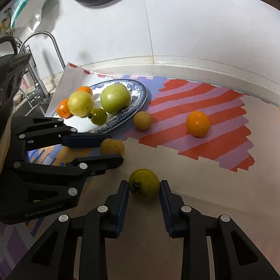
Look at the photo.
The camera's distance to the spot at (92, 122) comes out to 21.8cm.
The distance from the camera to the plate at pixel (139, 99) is 22.1cm.
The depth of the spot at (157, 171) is 13.8cm.
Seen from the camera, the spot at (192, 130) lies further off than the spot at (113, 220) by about 8.7cm.
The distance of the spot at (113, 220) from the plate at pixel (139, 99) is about 19.4cm.
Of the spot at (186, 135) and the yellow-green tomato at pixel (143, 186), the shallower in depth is the yellow-green tomato at pixel (143, 186).
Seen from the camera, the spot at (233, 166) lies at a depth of 12.3cm.
